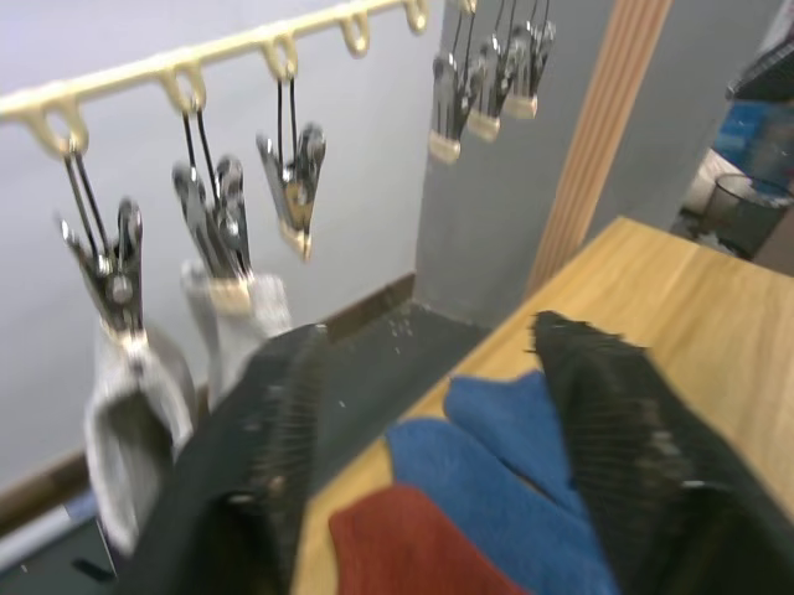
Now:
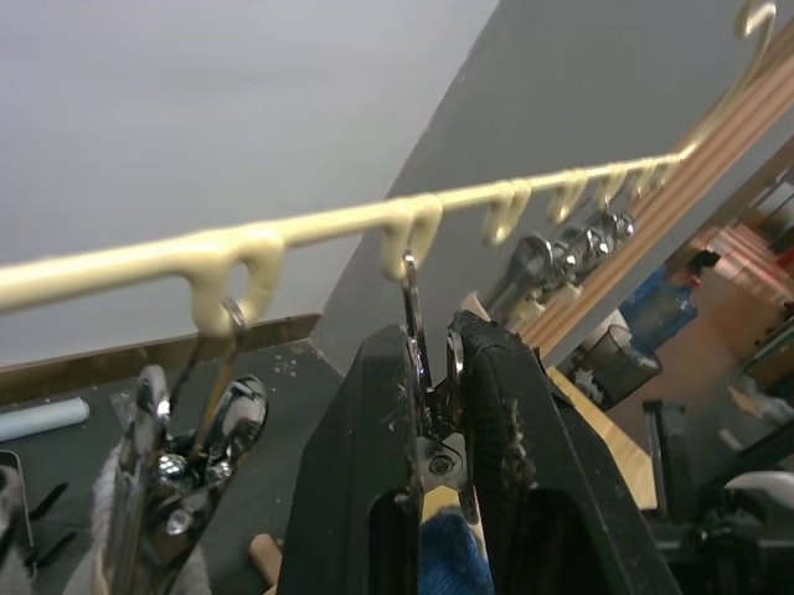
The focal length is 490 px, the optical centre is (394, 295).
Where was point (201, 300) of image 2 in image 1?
moved
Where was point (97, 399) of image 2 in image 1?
hidden
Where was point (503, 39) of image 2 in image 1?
out of view
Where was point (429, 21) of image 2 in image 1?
out of view
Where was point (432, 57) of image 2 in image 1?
out of view
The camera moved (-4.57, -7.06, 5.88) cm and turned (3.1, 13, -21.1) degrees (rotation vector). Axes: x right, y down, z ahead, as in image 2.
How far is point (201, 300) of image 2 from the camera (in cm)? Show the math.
Same point in image 1: it moved, so can't triangulate
Depth ≈ 7.4 cm
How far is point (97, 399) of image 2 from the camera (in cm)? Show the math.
Same point in image 1: hidden, so can't triangulate
Depth ≈ 91.7 cm
